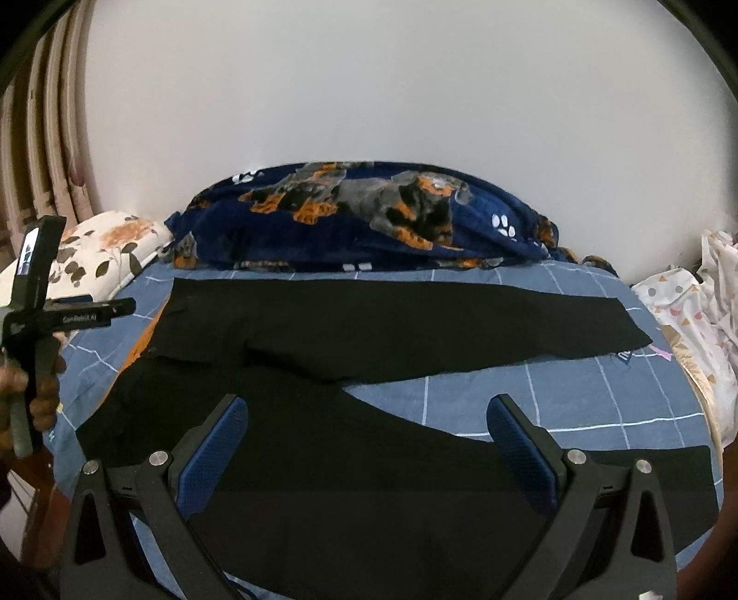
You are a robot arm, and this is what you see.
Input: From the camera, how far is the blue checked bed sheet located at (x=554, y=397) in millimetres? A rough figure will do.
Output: 250
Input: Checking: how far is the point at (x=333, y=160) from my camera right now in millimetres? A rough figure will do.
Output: 552
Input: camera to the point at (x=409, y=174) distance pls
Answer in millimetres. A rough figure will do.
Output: 496
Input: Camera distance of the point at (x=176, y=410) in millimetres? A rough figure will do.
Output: 222
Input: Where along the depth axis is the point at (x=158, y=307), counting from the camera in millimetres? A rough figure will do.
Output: 416
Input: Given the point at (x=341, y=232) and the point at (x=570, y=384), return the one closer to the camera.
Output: point at (x=570, y=384)
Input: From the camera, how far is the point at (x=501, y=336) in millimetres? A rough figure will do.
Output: 329
